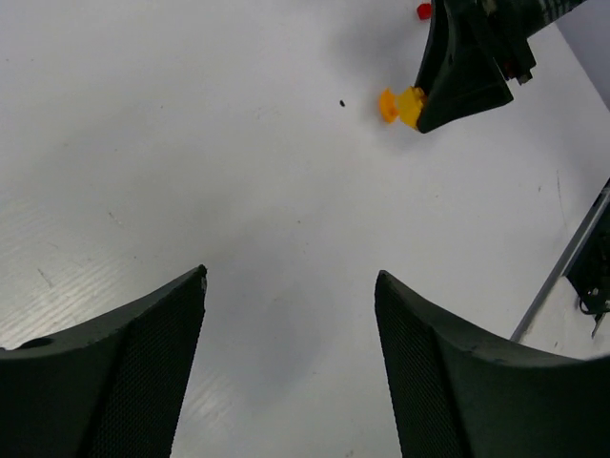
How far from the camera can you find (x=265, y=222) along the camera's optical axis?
1.151 feet

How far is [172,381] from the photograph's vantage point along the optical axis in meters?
0.115

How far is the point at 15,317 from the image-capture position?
263 mm

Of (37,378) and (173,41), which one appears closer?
(37,378)

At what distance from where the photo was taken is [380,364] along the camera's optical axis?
37.5 cm

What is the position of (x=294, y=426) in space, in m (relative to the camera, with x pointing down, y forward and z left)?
(0.173, 0.330, 0.009)

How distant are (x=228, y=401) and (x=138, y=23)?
0.342m

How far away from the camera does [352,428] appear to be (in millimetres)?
352

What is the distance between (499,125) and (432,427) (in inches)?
20.88

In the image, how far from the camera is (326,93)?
404mm

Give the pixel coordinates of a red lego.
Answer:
(423,10)

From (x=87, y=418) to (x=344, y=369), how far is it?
0.314m

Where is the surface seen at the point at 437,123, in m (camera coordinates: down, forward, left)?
(-0.100, 0.345, -0.125)

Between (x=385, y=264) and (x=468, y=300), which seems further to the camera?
(x=468, y=300)

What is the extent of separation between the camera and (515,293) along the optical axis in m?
0.470

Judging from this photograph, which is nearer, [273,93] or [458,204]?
[273,93]

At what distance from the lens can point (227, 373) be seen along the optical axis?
31.5cm

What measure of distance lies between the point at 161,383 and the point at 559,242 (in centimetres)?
58.3
